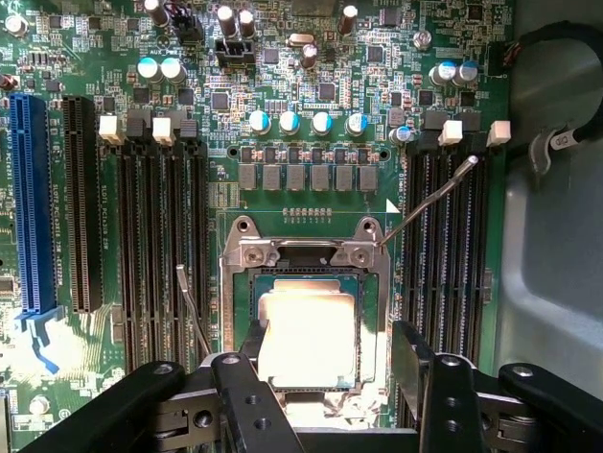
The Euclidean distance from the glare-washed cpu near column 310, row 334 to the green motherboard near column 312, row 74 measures 11.3 centimetres.
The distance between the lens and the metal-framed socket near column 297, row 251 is 16.9 centimetres.
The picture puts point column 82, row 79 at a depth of 15.9 centimetres.
